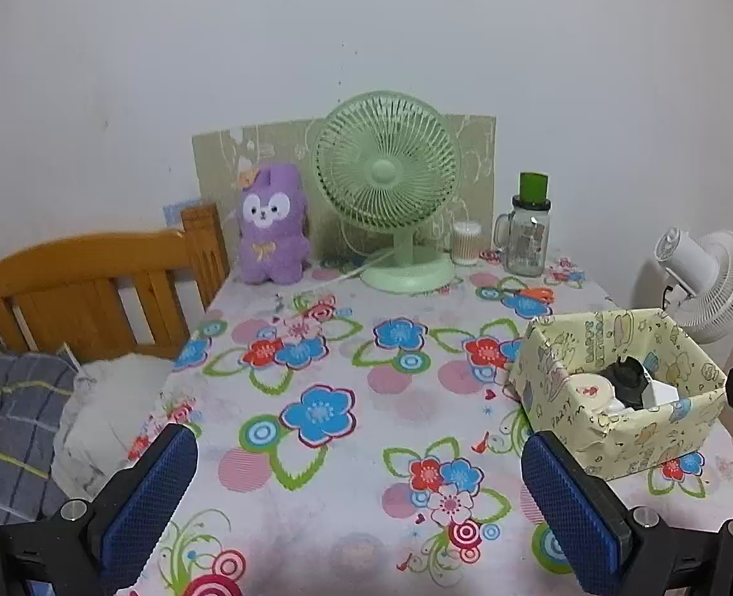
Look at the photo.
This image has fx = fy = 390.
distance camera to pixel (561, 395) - 11.7 inches
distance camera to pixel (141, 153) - 26.5 inches
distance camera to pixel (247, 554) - 10.3 inches
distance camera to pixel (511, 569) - 9.4 inches
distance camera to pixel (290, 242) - 26.9 inches
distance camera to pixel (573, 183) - 29.1 inches
